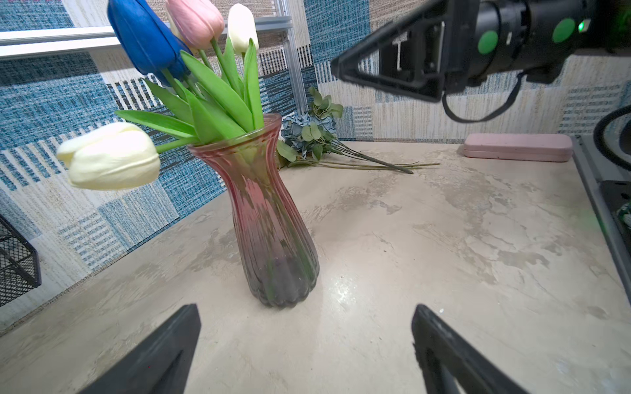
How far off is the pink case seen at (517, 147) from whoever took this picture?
44.7cm
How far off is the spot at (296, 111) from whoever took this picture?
89.5cm
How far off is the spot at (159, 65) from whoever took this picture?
14.9cm
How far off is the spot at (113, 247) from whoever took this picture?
50.3cm
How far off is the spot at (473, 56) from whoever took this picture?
18.9cm
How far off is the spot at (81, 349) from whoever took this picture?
31.2cm
